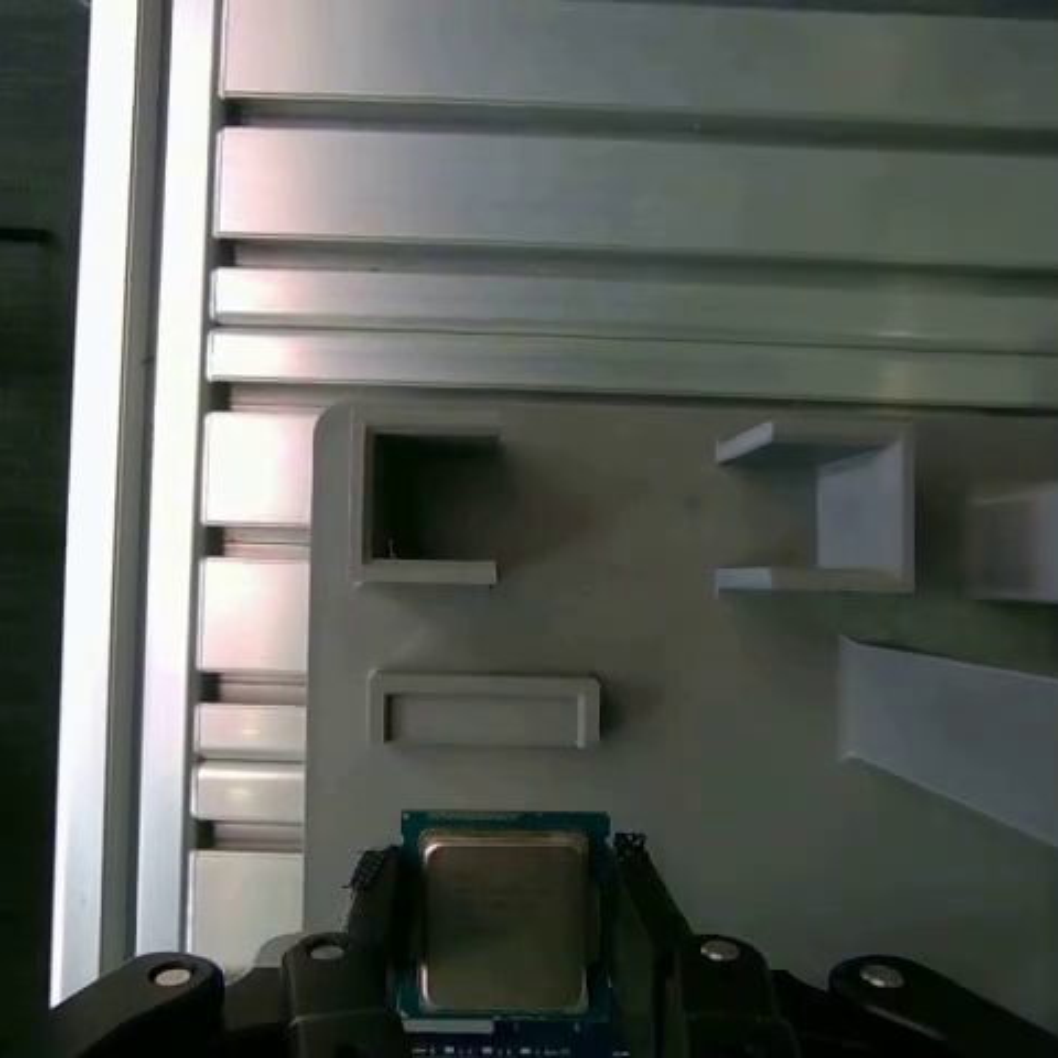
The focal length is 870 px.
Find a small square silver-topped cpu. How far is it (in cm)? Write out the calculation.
Pixel: (505, 946)
Edges: (506, 832), (506, 1010)
Apparent size = 1010 − 832 = 178 px
Actual size ≈ 3.0 cm
Depth = focal length × actual size / apparent size = 870 × 3.0 / 178 = 14.7 cm
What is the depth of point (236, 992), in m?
0.108
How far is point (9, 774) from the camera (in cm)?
106.9
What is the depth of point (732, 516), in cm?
23.3
